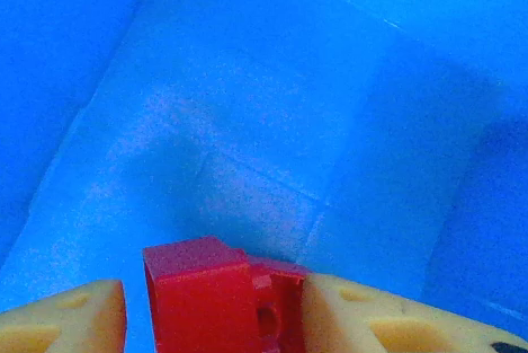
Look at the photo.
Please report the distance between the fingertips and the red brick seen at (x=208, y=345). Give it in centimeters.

1.1 cm.

